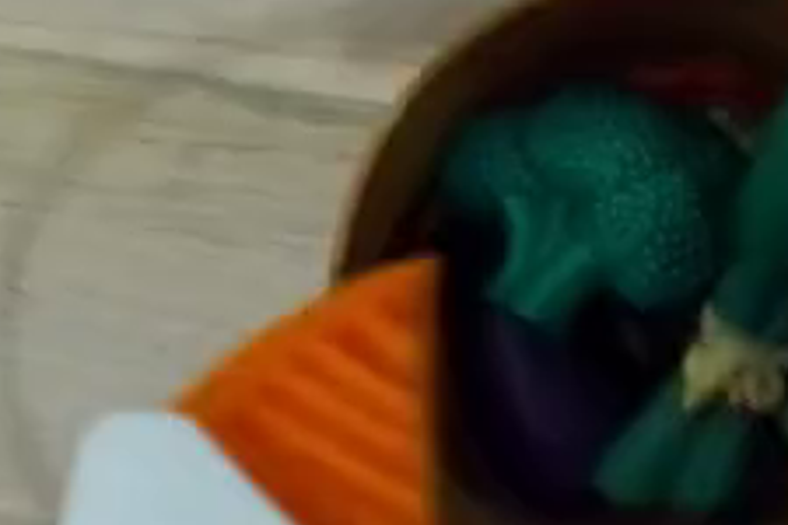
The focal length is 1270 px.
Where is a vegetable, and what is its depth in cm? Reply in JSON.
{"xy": [597, 176], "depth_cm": 28.8}
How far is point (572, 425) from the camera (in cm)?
32.1
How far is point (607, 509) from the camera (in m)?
0.333
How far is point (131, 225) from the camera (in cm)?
38.4
